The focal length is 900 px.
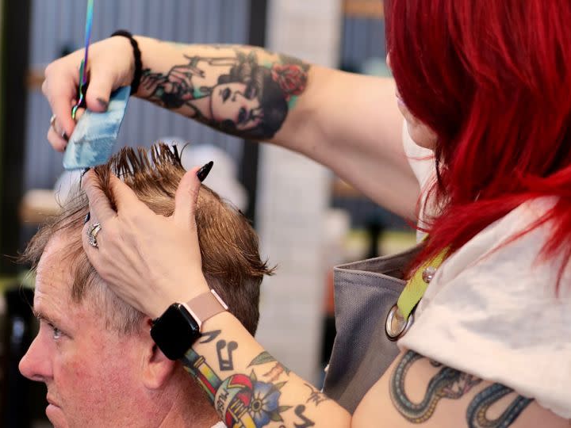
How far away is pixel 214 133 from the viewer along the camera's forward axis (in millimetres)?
3536

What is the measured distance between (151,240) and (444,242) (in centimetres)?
38

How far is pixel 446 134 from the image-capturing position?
1101 millimetres

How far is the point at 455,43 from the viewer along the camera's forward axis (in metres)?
1.04

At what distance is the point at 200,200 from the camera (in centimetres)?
143

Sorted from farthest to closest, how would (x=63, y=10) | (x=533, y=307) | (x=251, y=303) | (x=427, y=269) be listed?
(x=63, y=10) → (x=251, y=303) → (x=427, y=269) → (x=533, y=307)

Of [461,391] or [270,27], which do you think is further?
[270,27]

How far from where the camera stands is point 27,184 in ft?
11.3

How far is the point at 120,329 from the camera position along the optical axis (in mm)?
1379

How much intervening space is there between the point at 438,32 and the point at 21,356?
1.70 meters

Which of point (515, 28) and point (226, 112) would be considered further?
point (226, 112)

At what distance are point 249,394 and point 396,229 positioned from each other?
284 centimetres

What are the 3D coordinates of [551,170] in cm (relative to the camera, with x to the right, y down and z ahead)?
(31, -5, 104)

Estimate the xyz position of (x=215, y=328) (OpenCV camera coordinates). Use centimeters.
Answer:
(-9, 15, 115)

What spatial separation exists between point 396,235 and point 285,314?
0.66 meters

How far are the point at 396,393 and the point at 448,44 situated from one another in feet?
1.36

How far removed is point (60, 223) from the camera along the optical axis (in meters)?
1.47

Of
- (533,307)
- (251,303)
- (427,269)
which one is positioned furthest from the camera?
(251,303)

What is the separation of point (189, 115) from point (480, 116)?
74 cm

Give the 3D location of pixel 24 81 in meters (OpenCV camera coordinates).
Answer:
(-0.97, -0.50, 3.38)

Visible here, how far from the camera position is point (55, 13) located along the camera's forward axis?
341cm

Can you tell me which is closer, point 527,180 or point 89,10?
point 527,180

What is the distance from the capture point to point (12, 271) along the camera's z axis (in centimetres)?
345
